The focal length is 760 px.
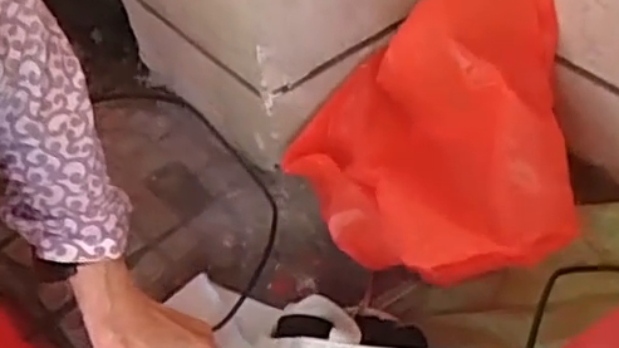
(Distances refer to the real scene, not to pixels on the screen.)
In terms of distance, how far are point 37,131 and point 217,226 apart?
0.33 meters

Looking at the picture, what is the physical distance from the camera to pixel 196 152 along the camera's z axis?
0.88 m

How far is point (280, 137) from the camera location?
0.78m

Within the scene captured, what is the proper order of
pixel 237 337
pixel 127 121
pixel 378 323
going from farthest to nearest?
pixel 127 121, pixel 237 337, pixel 378 323

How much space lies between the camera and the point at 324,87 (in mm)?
775

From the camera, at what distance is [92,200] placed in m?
0.54

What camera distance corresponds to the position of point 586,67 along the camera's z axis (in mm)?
710

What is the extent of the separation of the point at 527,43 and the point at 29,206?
44.0cm

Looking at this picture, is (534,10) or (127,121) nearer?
(534,10)

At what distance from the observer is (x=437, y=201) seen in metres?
0.62

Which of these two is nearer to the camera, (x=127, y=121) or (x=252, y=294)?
(x=252, y=294)

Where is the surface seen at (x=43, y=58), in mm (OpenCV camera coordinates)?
(-165, -73, 490)

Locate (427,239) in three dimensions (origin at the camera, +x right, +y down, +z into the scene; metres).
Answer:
(0.096, 0.052, 0.606)

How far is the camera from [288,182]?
823 mm

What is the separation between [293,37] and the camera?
27.84 inches

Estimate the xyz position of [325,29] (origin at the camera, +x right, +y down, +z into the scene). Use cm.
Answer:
(1.7, -14.0, 73.0)

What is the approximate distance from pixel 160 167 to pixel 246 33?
0.25 metres

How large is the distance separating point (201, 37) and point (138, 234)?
222mm

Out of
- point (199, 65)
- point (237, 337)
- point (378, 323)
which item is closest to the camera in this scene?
point (378, 323)

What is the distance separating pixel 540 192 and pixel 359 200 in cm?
16.3

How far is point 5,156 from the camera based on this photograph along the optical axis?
516 millimetres

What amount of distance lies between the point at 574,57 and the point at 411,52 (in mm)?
170
